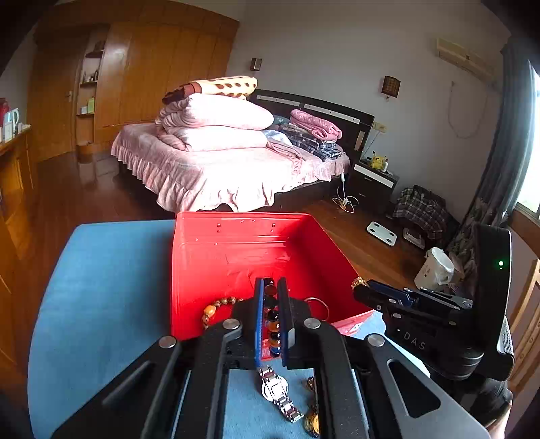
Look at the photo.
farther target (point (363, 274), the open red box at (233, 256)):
point (363, 274)
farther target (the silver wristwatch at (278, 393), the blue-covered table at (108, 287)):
blue-covered table
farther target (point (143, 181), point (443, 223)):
point (443, 223)
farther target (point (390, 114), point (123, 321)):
point (390, 114)
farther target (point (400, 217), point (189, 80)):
point (189, 80)
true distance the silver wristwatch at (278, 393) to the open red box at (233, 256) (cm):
23.6
